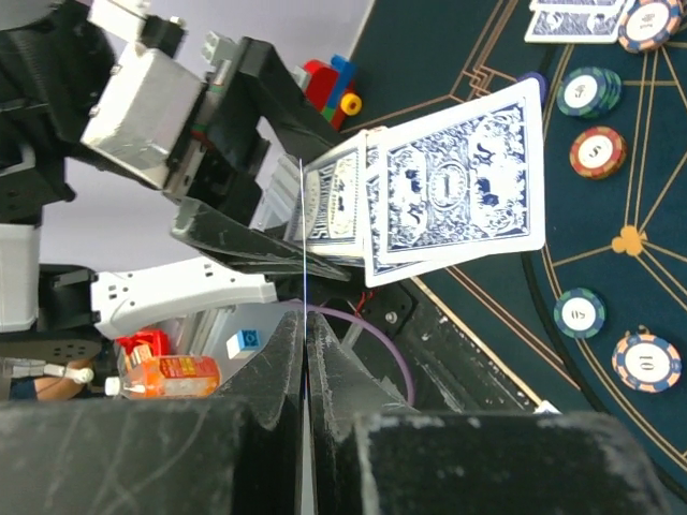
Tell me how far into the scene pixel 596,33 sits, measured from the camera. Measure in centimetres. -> ~41.7 centimetres
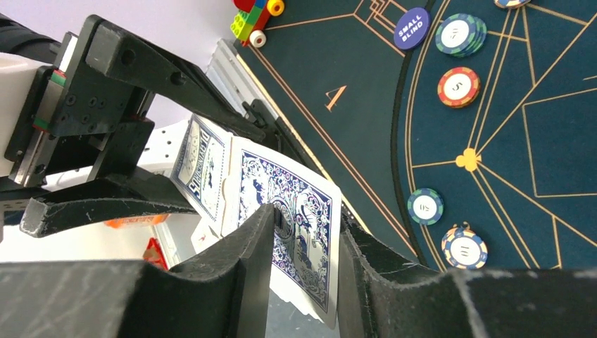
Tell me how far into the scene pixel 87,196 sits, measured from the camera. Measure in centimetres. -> ~17.2 centimetres
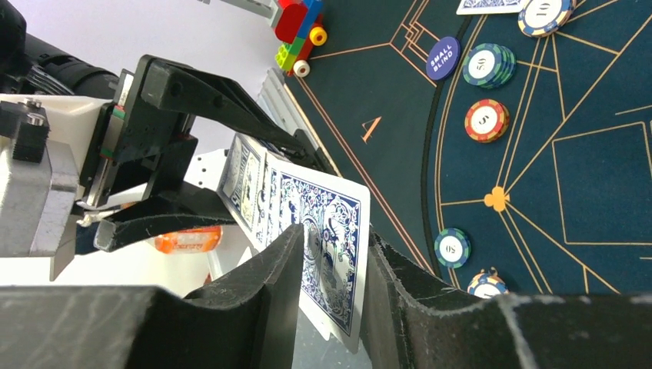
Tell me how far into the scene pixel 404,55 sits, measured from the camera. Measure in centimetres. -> ~42.7 centimetres
